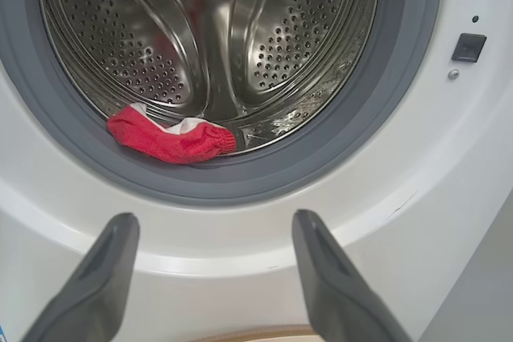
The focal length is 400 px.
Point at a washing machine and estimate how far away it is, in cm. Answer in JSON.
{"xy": [353, 14], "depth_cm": 33.5}
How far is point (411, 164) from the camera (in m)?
0.374
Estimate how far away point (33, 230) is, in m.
0.371
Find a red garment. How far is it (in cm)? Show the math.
Position in the image: (187, 142)
Edge pixels: (108, 121), (229, 152)
Span in the image = sqrt((229 - 108)^2 + (152 - 121)^2) = 125 px
True span: about 12.8 cm
Depth = focal length * true span / span in the image = 400 * 12.8 / 125 = 41.0 cm
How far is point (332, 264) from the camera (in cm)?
8.6
